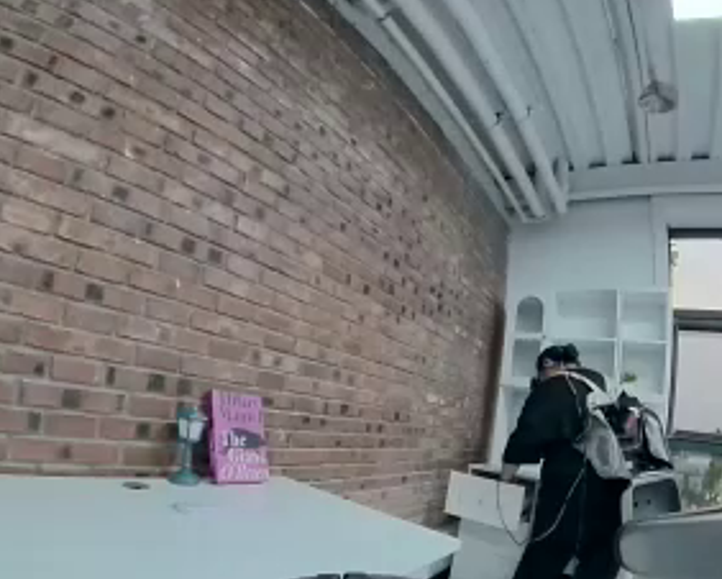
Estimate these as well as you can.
the spot at pixel (6,554) further from lens than the spot at pixel (487,418)
Yes or no?
no
How far away does the spot at pixel (321,34) sit from the point where this was shot?
4.7 feet
The spot at pixel (162,147) is it farther from camera than the spot at pixel (344,154)? Yes or no?
no
Distance from camera to the spot at pixel (480,329) minus distance to the spot at pixel (200,421): what is it?
5.5 feet
What's the straight distance from the spot at pixel (6,554) over to the spot at pixel (321,34)?
5.8 feet
